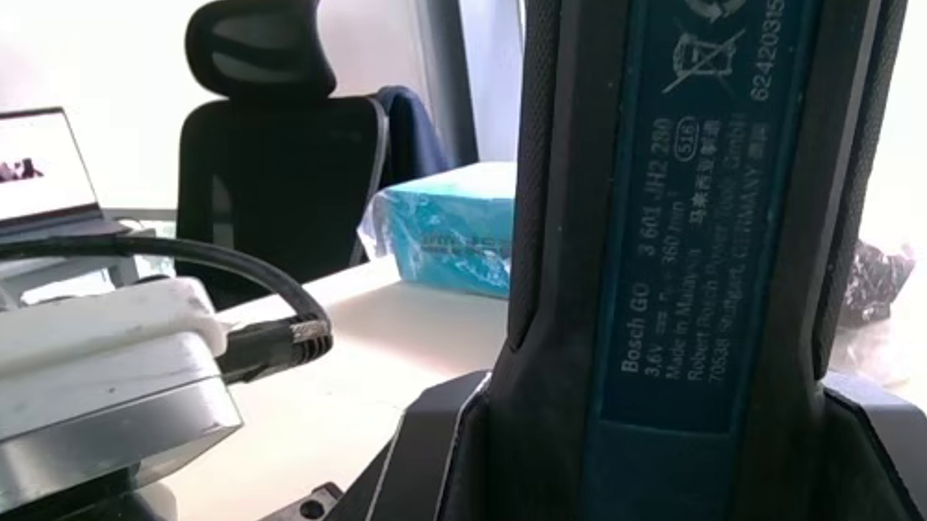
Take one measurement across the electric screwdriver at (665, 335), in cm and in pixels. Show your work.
Real span ≈ 3.2 cm
Edge pixels: (508, 319), (827, 352)
Apparent span = sqrt((827 - 508)^2 + (352 - 319)^2) = 321 px
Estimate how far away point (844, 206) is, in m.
0.066
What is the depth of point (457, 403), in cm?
8.0
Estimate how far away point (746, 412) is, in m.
0.069
